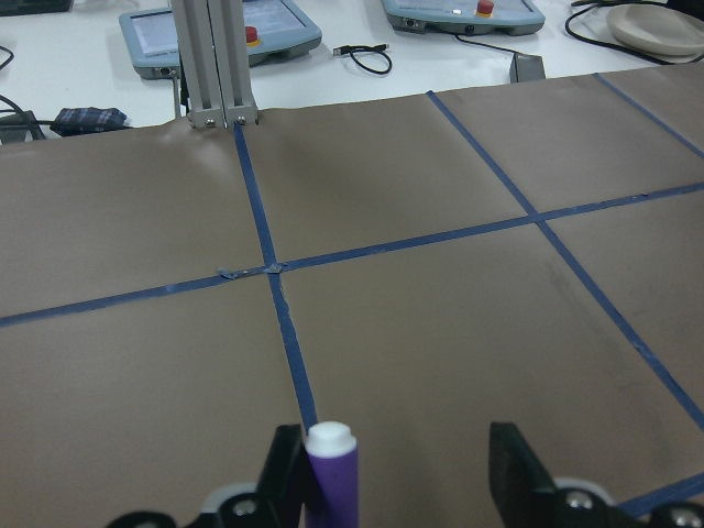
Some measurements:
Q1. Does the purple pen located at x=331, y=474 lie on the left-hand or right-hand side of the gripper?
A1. From what I can see, left.

